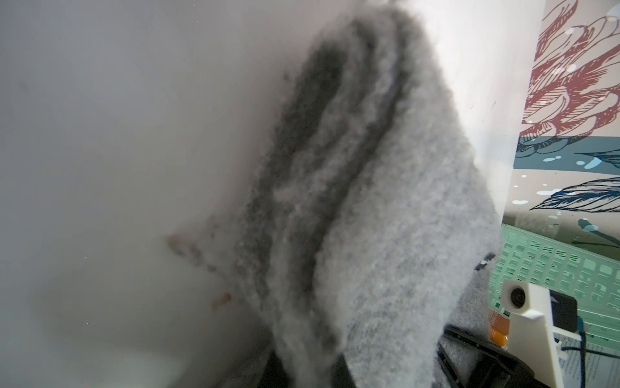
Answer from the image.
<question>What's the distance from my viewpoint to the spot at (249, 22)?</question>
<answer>6.1 cm.</answer>
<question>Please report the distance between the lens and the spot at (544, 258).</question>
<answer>49.7 cm.</answer>
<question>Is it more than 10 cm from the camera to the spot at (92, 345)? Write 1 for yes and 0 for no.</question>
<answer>0</answer>
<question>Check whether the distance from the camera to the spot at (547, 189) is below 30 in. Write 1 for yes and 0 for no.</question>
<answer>1</answer>
